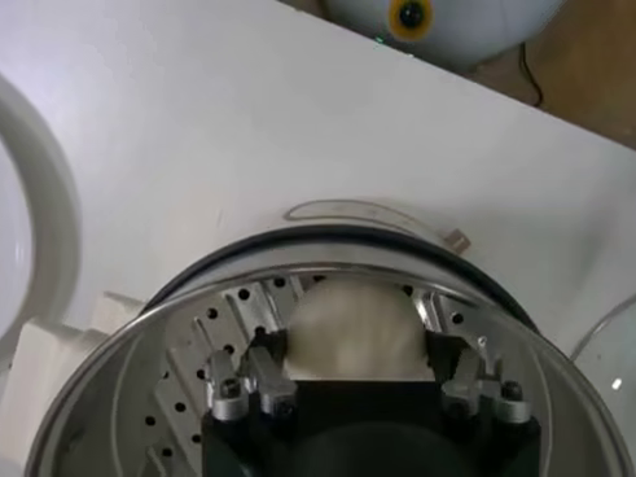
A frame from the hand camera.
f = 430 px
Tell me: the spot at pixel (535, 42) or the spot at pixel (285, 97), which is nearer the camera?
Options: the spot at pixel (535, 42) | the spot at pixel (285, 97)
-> the spot at pixel (285, 97)
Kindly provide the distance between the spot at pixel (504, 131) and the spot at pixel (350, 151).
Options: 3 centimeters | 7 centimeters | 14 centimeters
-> 14 centimeters
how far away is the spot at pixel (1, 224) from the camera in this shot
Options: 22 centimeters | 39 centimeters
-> 39 centimeters
